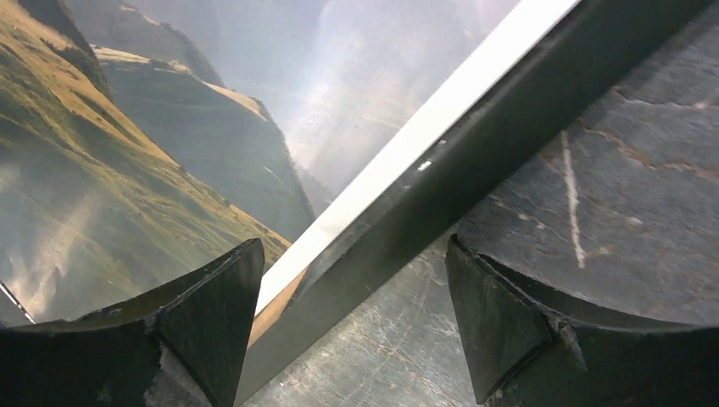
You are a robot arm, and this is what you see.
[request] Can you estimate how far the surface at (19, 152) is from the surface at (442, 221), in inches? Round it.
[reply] About 11 in apart.
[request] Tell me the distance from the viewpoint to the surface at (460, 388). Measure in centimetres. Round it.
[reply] Somewhere near 17 cm.
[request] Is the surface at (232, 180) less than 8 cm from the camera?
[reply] nope
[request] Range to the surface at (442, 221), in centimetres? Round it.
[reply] Approximately 15 cm.
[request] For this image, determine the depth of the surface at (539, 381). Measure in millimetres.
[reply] Somewhere near 73 mm.
